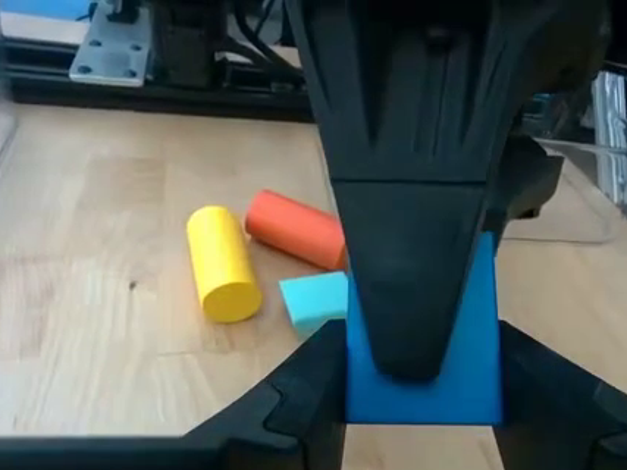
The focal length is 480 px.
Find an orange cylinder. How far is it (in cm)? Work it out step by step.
Pixel: (288, 225)
Endpoints: (290, 252), (309, 208)
Span in the image = sqrt((309 - 290)**2 + (252 - 208)**2) = 48 px
Real span ~ 2.8 cm
Depth = focal length * real span / span in the image = 480 * 2.8 / 48 = 28.0 cm
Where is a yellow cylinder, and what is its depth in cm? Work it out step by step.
Pixel: (226, 285)
Endpoints: (193, 272), (247, 256)
Span in the image = sqrt((247 - 193)**2 + (272 - 256)**2) = 56 px
Real span ~ 2.7 cm
Depth = focal length * real span / span in the image = 480 * 2.7 / 56 = 23.1 cm
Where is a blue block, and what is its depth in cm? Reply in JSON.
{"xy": [461, 400], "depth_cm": 8.6}
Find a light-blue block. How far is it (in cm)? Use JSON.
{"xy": [314, 294], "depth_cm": 24.2}
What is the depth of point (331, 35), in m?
0.087
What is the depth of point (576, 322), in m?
0.296
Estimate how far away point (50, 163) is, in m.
0.302
